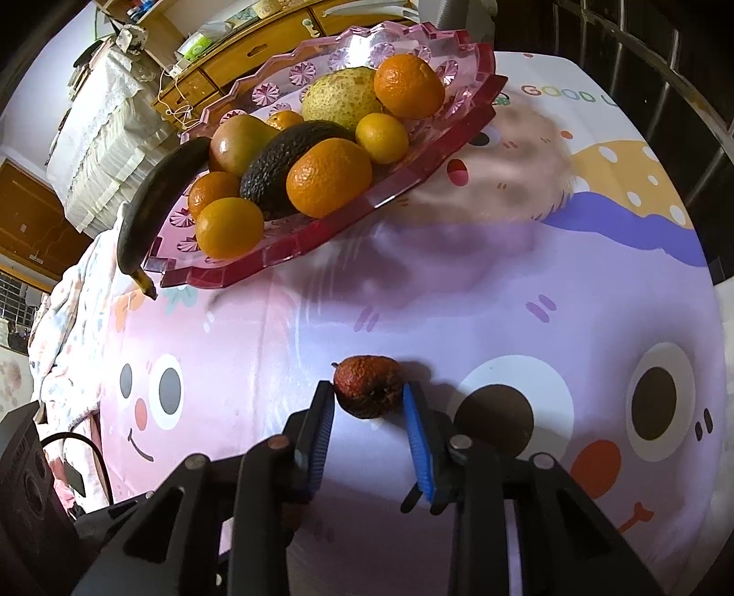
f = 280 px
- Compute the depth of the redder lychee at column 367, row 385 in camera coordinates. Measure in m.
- Around 0.115 metres.
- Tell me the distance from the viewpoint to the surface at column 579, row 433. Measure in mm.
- Around 100 millimetres.
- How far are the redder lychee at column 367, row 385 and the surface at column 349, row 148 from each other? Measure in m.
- Around 0.100 metres.
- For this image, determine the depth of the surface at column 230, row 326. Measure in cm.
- Around 18.4 centimetres.
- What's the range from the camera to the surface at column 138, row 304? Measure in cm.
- Around 24.9 centimetres.
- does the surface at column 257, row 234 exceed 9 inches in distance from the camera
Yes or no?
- No.
